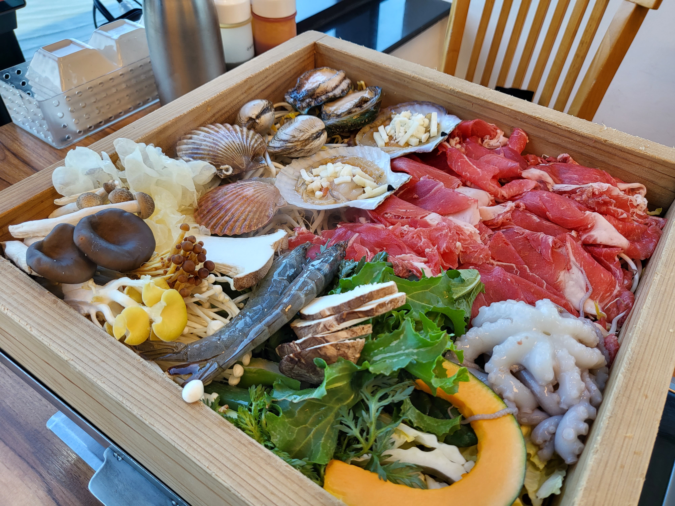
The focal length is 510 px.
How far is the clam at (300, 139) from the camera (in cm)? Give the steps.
Endpoints: (269, 152), (322, 120)
Physical span: about 6.0 cm
Span in pixels = sqrt((322 - 269)^2 + (152 - 120)^2) = 62 px
Depth = focal length * physical span / span in pixels = 510 * 6.0 / 62 = 49.4 cm
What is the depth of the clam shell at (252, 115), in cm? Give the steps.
Endpoints: (240, 108), (273, 121)
Physical span: about 3.6 cm
Span in pixels = sqrt((273 - 240)^2 + (121 - 108)^2) = 35 px
Depth = focal length * physical span / span in pixels = 510 * 3.6 / 35 = 52.5 cm
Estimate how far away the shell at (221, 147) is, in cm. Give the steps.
Endpoints: (176, 150), (266, 150)
Physical span: about 8.1 cm
Span in pixels = 266 - 176 = 90 px
Depth = focal length * physical span / span in pixels = 510 * 8.1 / 90 = 45.9 cm
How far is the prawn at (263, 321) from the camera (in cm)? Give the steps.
Endpoints: (186, 382), (345, 241)
Physical span: about 13.5 cm
Span in pixels = sqrt((345 - 186)^2 + (382 - 241)^2) = 213 px
Depth = focal length * physical span / span in pixels = 510 * 13.5 / 213 = 32.3 cm
